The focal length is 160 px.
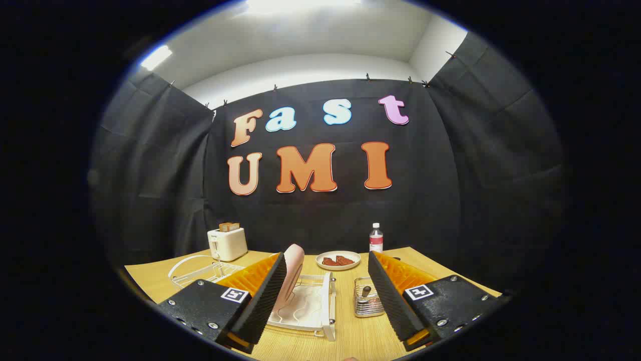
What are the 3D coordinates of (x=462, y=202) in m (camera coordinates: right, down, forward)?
(0.881, 0.117, 0.783)

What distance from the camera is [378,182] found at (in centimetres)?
89.0

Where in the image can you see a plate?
(290,276)

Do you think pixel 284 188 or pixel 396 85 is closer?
pixel 284 188

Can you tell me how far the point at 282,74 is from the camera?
4.129 ft

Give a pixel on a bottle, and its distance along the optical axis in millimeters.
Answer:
(376, 238), 637 millimeters

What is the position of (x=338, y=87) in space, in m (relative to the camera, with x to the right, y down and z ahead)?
(0.099, -0.905, 1.087)

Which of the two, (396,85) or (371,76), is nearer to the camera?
(396,85)

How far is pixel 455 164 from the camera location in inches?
34.05

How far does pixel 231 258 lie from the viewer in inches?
22.55

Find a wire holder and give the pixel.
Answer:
[200,271]

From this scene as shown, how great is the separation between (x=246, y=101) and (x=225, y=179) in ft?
2.677

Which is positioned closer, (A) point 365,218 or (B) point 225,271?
(B) point 225,271

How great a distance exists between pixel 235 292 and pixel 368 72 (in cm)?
184.4

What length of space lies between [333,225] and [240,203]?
0.615 metres

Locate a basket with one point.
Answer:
(367, 298)

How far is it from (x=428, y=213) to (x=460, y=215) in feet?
0.911

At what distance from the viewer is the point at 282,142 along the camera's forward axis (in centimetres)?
100.8

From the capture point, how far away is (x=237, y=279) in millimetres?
81

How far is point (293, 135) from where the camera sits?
39.80 inches

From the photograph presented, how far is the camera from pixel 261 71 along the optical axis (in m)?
1.306
